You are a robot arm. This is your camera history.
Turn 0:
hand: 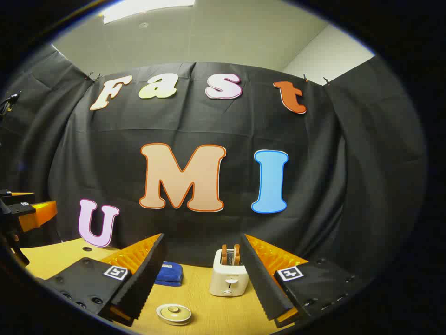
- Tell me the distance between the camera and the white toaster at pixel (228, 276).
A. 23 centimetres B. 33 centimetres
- B
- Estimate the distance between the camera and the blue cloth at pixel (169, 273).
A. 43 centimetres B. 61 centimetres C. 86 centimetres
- A
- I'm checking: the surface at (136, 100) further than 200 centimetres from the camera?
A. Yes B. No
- B
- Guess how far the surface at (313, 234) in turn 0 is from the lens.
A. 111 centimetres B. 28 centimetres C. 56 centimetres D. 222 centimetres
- C
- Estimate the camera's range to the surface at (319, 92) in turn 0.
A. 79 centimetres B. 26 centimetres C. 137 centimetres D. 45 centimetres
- A
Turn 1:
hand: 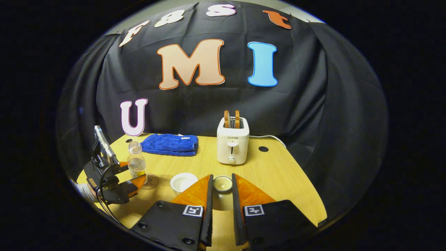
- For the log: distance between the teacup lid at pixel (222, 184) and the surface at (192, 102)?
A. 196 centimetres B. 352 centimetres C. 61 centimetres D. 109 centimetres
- C
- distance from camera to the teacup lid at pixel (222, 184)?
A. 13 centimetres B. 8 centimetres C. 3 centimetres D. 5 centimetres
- A
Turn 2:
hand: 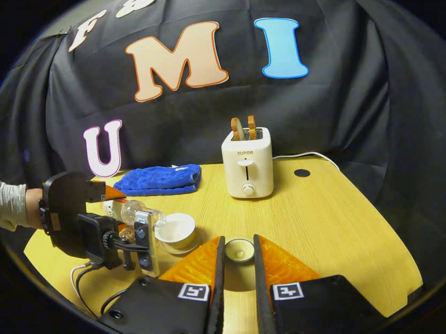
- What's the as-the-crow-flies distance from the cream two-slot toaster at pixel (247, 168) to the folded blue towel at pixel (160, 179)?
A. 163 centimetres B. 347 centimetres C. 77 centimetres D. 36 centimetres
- D
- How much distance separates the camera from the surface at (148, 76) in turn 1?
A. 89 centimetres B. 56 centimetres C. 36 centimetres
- B
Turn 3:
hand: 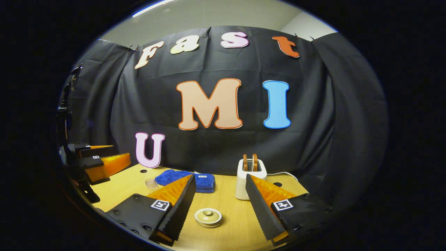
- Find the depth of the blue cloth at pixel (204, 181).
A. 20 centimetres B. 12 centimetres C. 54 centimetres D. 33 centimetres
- C
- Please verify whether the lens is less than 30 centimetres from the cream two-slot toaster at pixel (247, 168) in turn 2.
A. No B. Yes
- A
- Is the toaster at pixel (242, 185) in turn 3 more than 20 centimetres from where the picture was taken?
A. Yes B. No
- A
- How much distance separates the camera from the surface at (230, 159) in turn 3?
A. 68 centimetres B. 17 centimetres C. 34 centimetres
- A
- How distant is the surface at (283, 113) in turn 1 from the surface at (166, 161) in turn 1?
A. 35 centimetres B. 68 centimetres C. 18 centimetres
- B
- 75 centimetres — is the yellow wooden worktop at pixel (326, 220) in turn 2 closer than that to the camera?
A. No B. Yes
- B
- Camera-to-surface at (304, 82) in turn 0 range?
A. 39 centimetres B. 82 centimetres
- B
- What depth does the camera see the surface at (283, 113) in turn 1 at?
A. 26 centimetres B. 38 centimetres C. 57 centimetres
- C
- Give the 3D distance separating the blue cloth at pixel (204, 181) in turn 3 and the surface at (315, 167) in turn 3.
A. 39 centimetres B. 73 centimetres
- B
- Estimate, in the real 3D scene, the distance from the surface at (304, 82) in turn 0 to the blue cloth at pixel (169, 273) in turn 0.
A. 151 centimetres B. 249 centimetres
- A
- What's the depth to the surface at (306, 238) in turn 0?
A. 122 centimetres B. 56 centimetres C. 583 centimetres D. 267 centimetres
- B
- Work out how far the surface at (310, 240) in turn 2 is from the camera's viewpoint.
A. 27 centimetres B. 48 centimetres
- A
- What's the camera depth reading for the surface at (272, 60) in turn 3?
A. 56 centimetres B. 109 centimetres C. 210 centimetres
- A
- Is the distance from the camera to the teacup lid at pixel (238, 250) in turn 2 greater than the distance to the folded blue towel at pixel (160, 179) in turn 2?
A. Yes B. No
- B
